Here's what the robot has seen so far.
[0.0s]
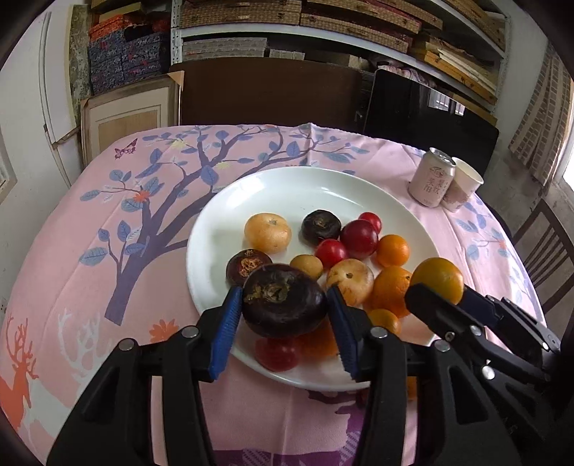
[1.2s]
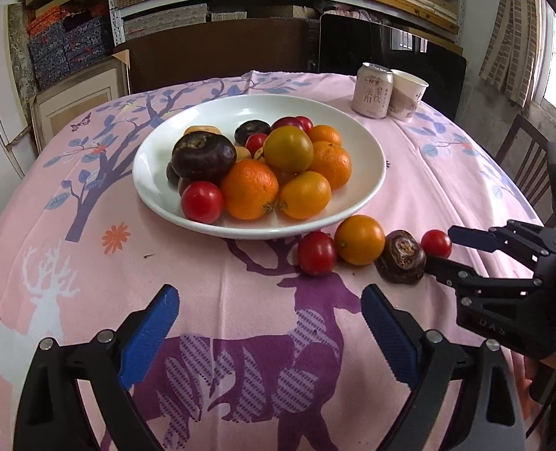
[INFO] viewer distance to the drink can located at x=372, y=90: 317 millimeters
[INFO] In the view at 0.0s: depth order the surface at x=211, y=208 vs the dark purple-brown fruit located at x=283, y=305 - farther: The surface at x=211, y=208
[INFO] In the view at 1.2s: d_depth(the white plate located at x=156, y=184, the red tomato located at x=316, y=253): 48 millimeters
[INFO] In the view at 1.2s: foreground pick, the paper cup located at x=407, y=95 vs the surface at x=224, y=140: The surface at x=224, y=140
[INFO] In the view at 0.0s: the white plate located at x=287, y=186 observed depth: 272 millimeters
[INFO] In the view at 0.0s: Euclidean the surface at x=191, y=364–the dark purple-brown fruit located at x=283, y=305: 55 millimeters
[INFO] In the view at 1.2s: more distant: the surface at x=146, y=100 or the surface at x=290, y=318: The surface at x=146, y=100
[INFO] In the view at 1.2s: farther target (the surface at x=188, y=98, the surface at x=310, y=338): The surface at x=188, y=98
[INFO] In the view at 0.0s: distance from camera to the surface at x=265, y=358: 115 millimeters
